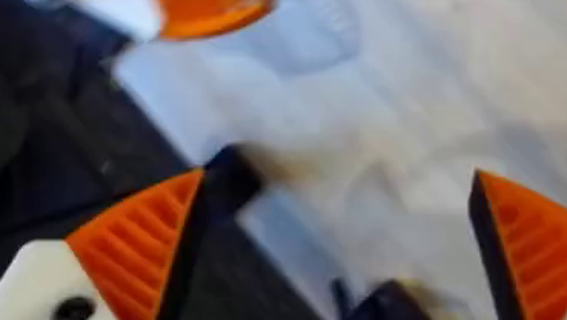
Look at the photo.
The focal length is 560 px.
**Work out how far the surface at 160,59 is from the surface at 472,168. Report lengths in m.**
0.271 metres

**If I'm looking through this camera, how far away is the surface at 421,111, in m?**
0.414 metres

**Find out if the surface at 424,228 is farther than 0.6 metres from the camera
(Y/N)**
N

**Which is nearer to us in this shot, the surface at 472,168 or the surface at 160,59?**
the surface at 472,168

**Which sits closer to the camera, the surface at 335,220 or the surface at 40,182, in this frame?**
the surface at 335,220

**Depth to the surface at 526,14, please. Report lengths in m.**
0.383 metres

